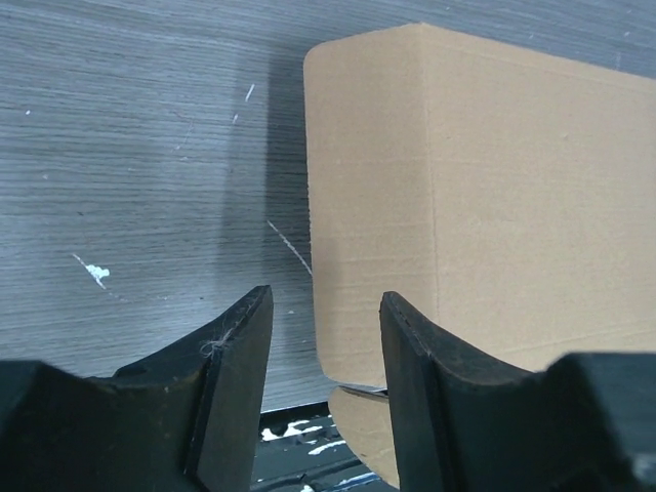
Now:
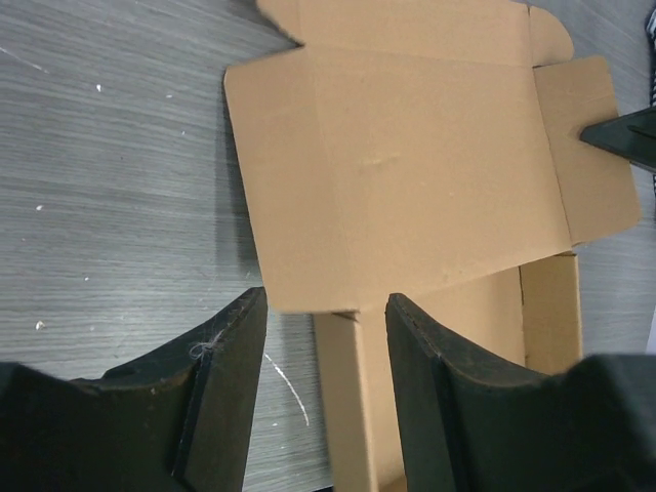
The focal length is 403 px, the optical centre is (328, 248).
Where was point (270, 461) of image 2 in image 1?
[289, 358]
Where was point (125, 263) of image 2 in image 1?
[75, 95]
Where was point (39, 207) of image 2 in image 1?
out of view
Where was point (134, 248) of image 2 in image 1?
[84, 76]
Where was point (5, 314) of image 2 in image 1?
out of view
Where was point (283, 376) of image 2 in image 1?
[295, 252]
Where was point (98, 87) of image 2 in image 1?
out of view
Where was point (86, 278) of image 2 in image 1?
[28, 111]
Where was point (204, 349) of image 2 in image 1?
on the gripper
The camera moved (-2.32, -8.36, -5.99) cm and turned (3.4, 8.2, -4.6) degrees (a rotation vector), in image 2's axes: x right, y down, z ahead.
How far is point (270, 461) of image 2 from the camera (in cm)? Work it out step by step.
Same point in image 1: (289, 358)
Lens distortion: small
With the camera's turn undone = (289, 358) rotated by (-3.4, -8.2, 4.6) degrees = (218, 381)
Parallax in y = 381 - 461 = -80 px
Pixels from centre = 381 - 248 = 133 px
Depth = (focal length * move down - pixels from centre * move ahead) / parallax = (403 * (-8.36) - 133 * (-5.99)) / (-80) = (-3369.08 - (-796.67)) / (-80) = -2572.41 / (-80) = 32.2 cm
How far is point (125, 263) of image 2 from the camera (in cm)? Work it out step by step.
Same point in image 1: (75, 95)
Lens distortion: small
With the camera's turn undone = (75, 95) rotated by (-3.4, -8.2, 4.6) degrees = (8, 84)
Parallax in y = 84 - 263 = -179 px
Pixels from centre = 84 - 248 = -164 px
Depth = (focal length * move down - pixels from centre * move ahead) / parallax = (403 * (-8.36) - (-164) * (-5.99)) / (-179) = (-3369.08 - 982.36) / (-179) = -4351.44 / (-179) = 24.3 cm
